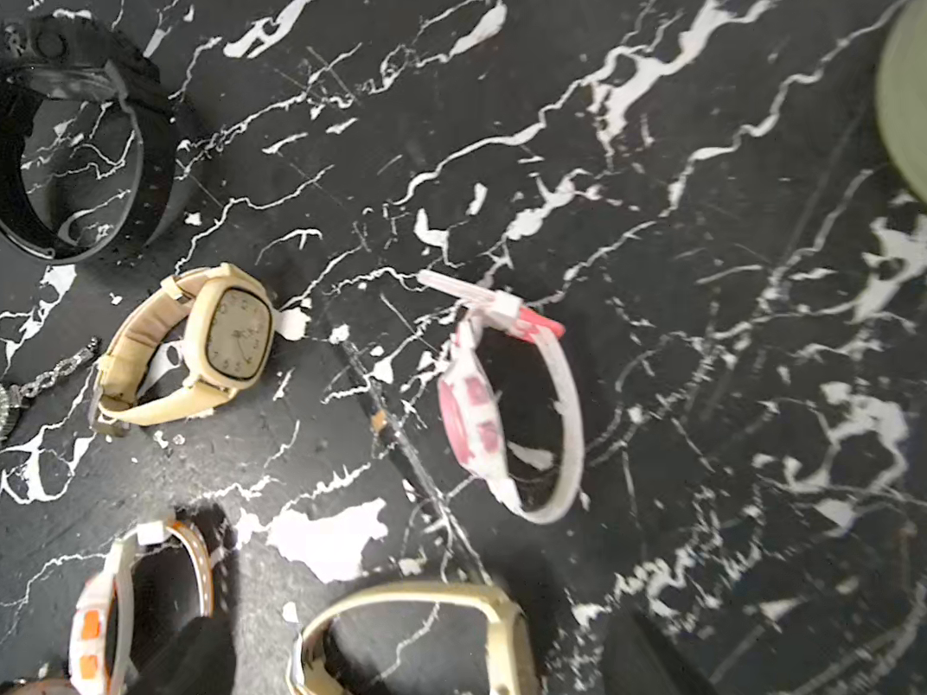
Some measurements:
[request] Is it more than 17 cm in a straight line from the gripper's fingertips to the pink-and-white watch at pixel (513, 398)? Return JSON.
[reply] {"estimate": false}
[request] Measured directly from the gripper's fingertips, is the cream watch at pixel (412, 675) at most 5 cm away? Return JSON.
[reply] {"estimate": false}
